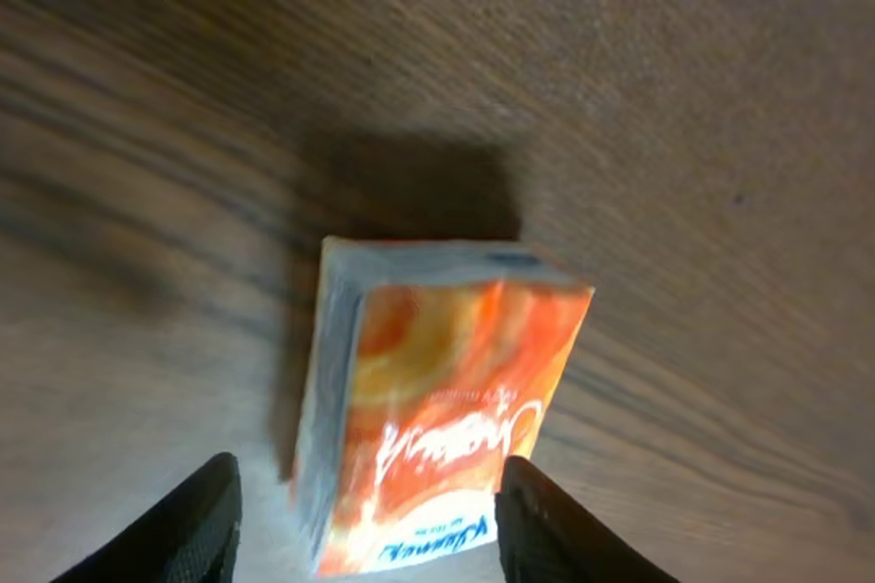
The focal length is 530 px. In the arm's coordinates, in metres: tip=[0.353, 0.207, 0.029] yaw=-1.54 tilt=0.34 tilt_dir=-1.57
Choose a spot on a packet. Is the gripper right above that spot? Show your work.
Packet: pixel (452, 314)
Where the gripper would land: (361, 473)
Offset right in the image ≈ 0.018 m
Offset up in the image ≈ 0.029 m
Image right, in the arm's axes = (cos(yaw), sin(yaw)) = (cos(-1.54), sin(-1.54)) = (0.031, -1.000)
Image up, in the arm's axes = (-sin(yaw), cos(yaw)) = (1.000, 0.031)
Move = offset right × image right + offset up × image up = 0.018 × (0.031, -1.000) + 0.029 × (1.000, 0.031) = (0.030, -0.017) m
Target = tip + move = (0.353, 0.207) + (0.030, -0.017) = (0.383, 0.190) m
Length of the move = √(0.030² + (-0.017)²) = 0.034 m
Lined up (within 0.02 m)? 0.034 ≥ 0.02, so no
